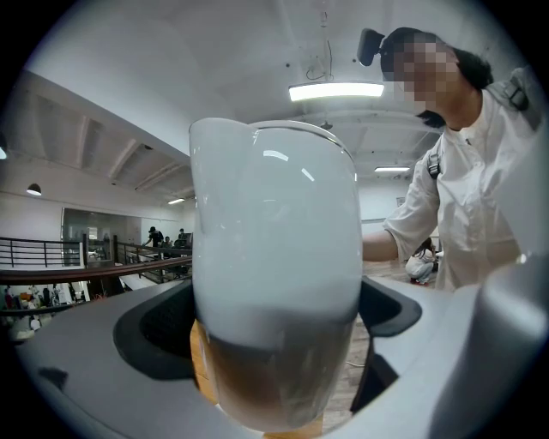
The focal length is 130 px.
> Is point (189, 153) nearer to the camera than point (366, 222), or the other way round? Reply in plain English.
It looks like point (189, 153) is nearer.
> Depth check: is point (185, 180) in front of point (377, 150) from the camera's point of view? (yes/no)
No
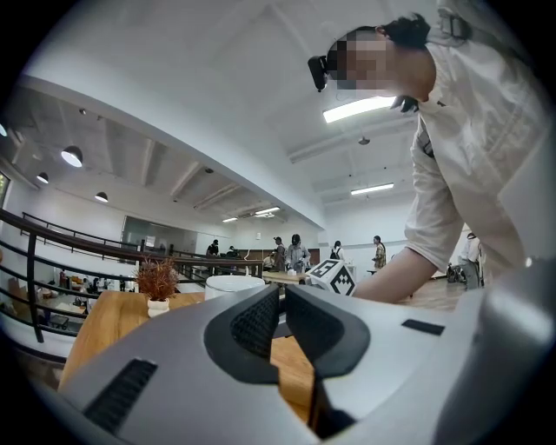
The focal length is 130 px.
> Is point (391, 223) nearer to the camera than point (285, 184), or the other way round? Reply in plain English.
It looks like point (285, 184) is nearer.
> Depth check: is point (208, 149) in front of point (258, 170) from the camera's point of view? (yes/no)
Yes
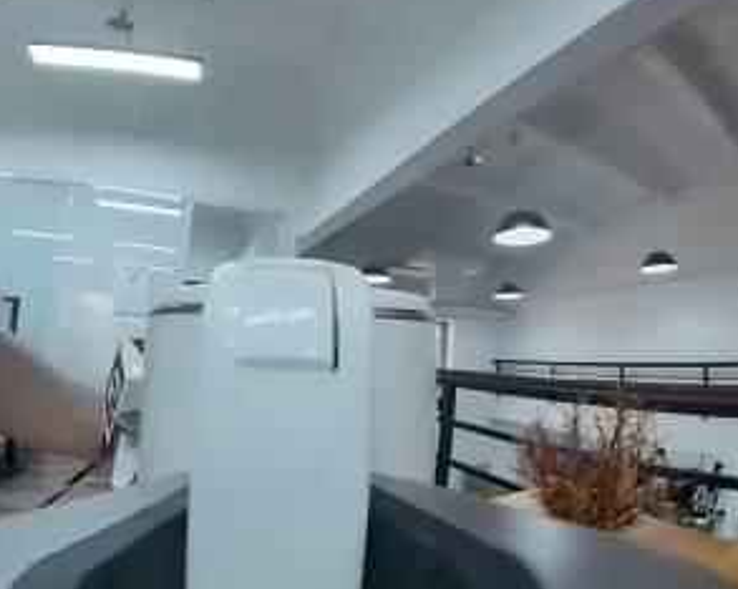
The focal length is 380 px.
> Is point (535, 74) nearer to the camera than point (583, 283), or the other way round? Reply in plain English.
It looks like point (535, 74) is nearer.
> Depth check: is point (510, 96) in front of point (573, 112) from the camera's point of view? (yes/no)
Yes
